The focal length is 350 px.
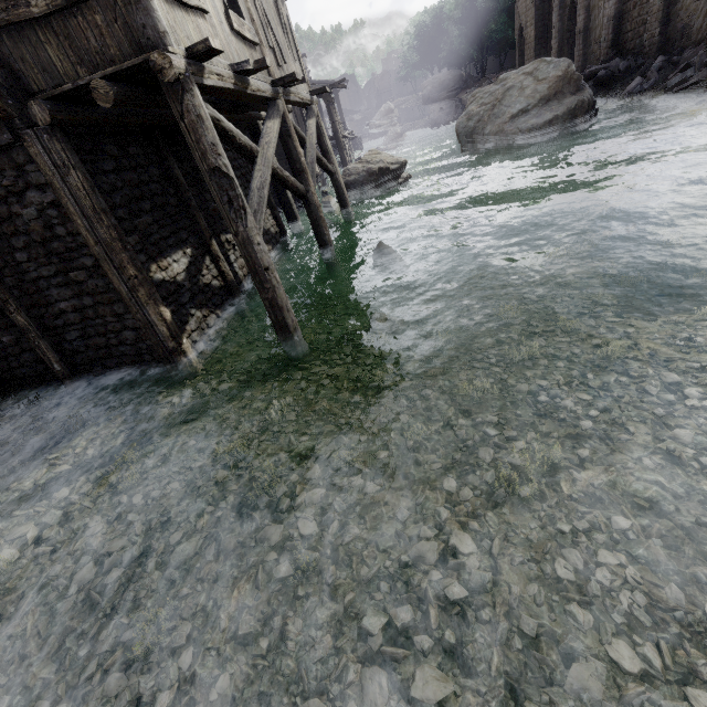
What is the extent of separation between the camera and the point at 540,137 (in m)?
17.0

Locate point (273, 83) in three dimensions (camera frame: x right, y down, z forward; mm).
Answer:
(-1820, -6136, 8031)

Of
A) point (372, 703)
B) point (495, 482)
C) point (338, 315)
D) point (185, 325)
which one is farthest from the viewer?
point (338, 315)

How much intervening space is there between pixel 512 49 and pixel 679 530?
83487 mm

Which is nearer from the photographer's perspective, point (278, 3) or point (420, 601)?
point (420, 601)

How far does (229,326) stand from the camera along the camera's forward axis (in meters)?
8.56

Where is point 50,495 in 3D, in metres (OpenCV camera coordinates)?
(-4.29, 2.01, 5.00)

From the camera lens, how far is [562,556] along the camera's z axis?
3.02 m

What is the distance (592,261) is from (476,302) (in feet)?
8.44

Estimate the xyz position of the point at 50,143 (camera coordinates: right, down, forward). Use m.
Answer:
(-4.36, -3.03, 5.08)

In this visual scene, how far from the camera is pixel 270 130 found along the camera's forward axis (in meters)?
7.59

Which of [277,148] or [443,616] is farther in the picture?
[277,148]

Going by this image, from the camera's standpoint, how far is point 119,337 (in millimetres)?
6746

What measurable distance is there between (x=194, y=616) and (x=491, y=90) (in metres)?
26.8

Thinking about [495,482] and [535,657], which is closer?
[535,657]

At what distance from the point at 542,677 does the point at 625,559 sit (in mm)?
1152

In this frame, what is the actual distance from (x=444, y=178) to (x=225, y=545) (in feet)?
60.0

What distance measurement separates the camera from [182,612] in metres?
3.34

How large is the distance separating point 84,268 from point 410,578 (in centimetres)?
679

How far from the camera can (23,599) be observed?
3775mm

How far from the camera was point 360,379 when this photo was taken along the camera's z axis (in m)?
5.80

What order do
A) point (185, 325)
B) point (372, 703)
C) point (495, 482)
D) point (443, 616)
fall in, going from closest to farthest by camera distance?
point (372, 703), point (443, 616), point (495, 482), point (185, 325)

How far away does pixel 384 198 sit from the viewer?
677 inches
